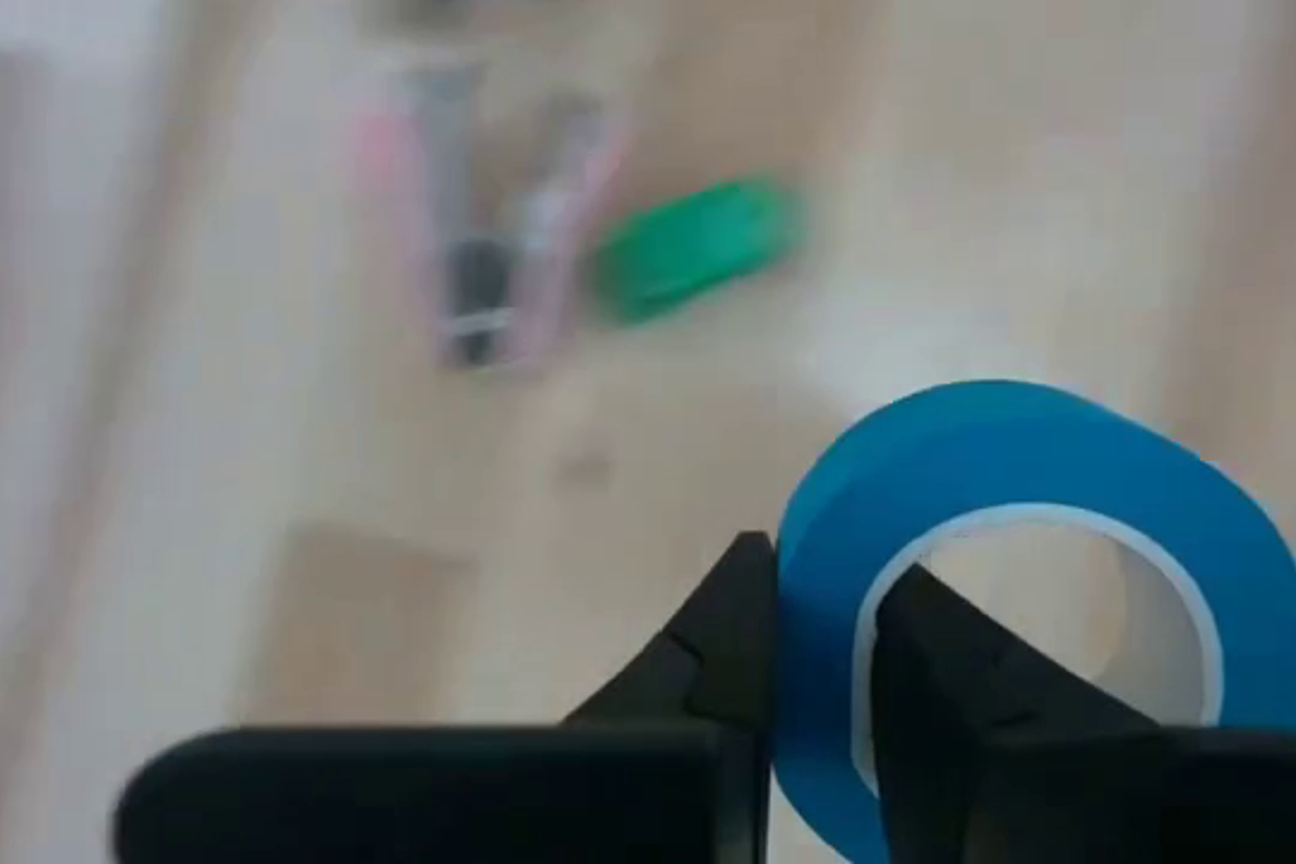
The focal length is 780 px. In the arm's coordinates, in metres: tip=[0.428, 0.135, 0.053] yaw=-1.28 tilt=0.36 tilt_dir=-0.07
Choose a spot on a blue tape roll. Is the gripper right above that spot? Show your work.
Blue tape roll: pixel (1042, 610)
Where the gripper would land: (749, 514)
Offset right in the image ≈ 0.069 m
Offset up in the image ≈ -0.024 m
Image right, in the arm's axes = (cos(yaw), sin(yaw)) = (cos(-1.28), sin(-1.28)) = (0.287, -0.958)
Image up, in the arm's axes = (-sin(yaw), cos(yaw)) = (0.958, 0.287)
Move = offset right · image right + offset up · image up = 0.069 · (0.287, -0.958) + (-0.024) · (0.958, 0.287) = (-0.003, -0.073) m
New position = tip + move = (0.428, 0.135) + (-0.003, -0.073) = (0.425, 0.062) m
Length of the move = √((-0.003)² + (-0.073)²) = 0.073 m
Lined up (within 0.02 m)? 0.073 ≥ 0.02, so no
